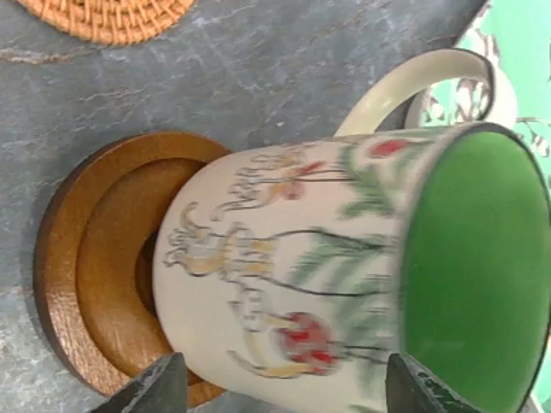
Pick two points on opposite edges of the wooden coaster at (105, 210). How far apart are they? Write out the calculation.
True size ≈ 9.2 cm
Opposite edges: (81, 375), (150, 133)
Size in the image = √((150 − 81)² + (375 − 133)²) = 252 px
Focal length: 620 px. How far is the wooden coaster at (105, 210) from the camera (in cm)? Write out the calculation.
Depth = focal length × true size / size in the image = 620 × 9.2 / 252 = 22.6 cm
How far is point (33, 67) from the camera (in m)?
0.206
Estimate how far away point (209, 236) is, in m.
0.211
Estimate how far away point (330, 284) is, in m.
0.177
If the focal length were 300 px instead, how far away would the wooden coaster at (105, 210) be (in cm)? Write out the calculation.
Depth = focal length × true size / size in the image = 300 × 9.2 / 252 = 11.0 cm
